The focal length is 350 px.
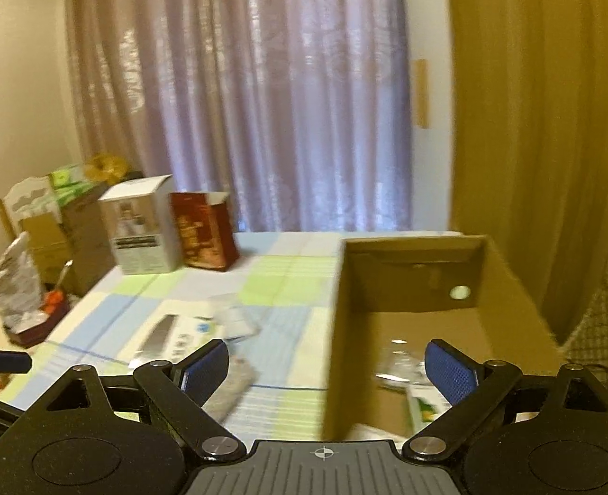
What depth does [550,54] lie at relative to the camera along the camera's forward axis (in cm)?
54.4

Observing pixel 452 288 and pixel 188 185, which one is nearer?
pixel 452 288

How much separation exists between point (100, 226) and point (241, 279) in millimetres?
1031

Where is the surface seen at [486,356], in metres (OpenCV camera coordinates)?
(0.249, 0.149, 0.425)

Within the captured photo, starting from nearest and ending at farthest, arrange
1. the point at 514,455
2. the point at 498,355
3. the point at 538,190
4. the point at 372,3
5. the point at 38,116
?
1. the point at 514,455
2. the point at 498,355
3. the point at 538,190
4. the point at 372,3
5. the point at 38,116

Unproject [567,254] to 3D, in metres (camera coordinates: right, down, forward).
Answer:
(0.683, 0.013, 0.740)

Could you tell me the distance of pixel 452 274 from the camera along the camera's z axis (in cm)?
49.5

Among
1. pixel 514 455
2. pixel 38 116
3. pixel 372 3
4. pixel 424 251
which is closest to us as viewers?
pixel 514 455

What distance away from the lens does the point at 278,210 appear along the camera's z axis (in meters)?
1.728

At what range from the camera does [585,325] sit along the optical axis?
696mm

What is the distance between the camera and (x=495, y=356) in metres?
0.417

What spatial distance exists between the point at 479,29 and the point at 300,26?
1.018m

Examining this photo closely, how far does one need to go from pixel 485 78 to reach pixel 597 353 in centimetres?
70.8

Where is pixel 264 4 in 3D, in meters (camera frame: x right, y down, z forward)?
(-0.192, -1.083, 1.316)

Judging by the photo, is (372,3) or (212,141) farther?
(212,141)

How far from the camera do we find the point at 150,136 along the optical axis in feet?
5.420

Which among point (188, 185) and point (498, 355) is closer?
point (498, 355)

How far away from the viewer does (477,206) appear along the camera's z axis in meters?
0.736

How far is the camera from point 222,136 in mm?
1569

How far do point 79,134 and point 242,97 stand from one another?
1058 mm

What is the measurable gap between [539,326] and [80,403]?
0.365m

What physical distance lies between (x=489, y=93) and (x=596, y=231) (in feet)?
1.551

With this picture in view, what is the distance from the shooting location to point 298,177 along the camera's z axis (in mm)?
1685
